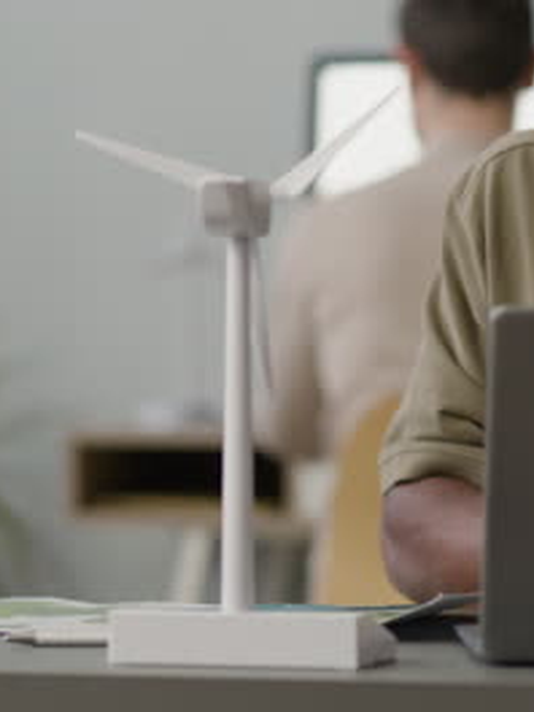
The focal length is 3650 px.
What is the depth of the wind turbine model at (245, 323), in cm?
211.6
